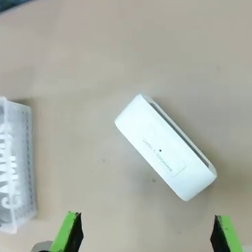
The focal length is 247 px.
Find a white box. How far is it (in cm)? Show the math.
Pixel: (165, 148)
Opposite edges: (127, 104), (203, 189)
Size in pixels = sqrt((203 - 127)^2 + (189 - 104)^2) = 114 px
True size: about 13.3 cm
Depth = focal length * true size / size in pixels = 247 * 13.3 / 114 = 28.8 cm
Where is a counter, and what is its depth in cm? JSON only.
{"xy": [187, 43], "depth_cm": 32.8}
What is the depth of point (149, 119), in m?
0.279
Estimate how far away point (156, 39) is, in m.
0.339
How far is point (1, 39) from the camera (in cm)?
41.9
